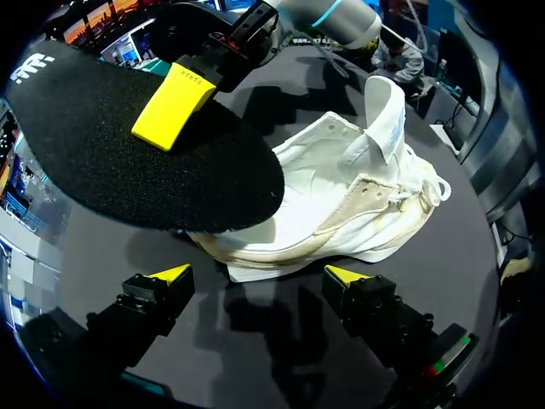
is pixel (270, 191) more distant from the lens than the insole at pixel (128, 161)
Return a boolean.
true

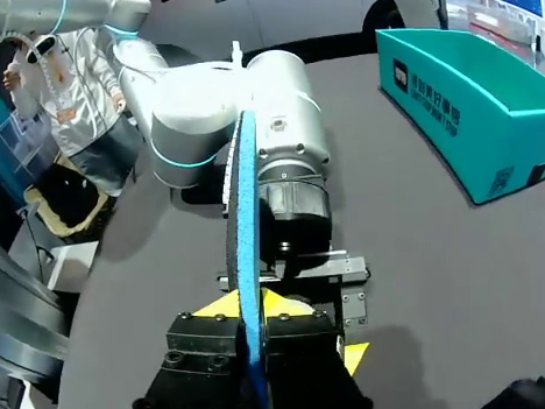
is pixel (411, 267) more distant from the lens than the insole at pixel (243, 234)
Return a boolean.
true

